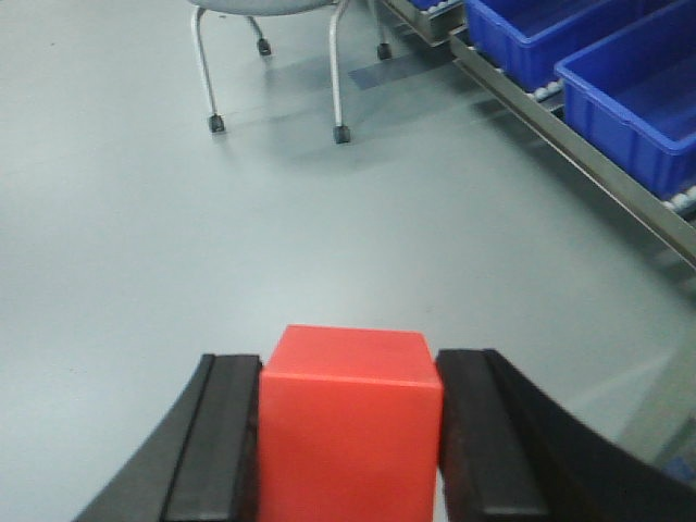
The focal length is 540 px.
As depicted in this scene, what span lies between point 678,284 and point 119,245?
1.43m

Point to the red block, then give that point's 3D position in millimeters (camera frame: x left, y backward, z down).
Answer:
(351,434), at (-1, -105, 37)

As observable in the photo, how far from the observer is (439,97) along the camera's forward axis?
175.5 centimetres

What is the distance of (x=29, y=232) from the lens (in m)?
1.64

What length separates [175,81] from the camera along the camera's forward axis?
2.08 m

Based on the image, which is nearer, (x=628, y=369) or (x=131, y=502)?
(x=131, y=502)

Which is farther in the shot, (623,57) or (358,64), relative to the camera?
(358,64)

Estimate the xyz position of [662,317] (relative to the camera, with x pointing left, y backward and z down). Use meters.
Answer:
(-0.657, -1.131, 0.154)

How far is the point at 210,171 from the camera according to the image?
67.08 inches

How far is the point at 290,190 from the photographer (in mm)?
1593

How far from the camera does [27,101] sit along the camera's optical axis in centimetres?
215.0

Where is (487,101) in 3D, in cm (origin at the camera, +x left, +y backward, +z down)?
(-43.9, -169.1, -44.4)

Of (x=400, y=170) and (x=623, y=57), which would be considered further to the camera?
(x=400, y=170)

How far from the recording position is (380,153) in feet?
5.35

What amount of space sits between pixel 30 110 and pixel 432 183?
5.287ft

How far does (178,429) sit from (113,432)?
48.70 inches

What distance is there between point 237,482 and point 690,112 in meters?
1.28

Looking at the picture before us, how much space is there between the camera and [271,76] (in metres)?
2.02
